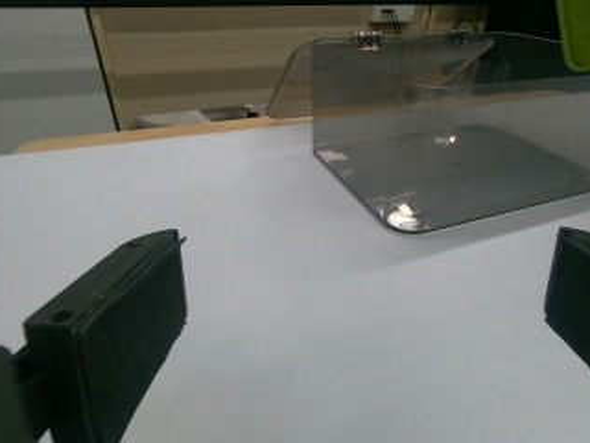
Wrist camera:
1. How much distance separates the camera from the point at (181, 161), in m? Digits only.
0.362
2. What's the 3D distance the point at (181, 161) to the point at (255, 163), in m? Digits only.
0.065
3. Depth estimate for the point at (463, 335), please. Give it in m. Digits only.
0.192
4. Give the depth of the point at (65, 59) relative to the camera. Give it in m. Digits only.
1.169
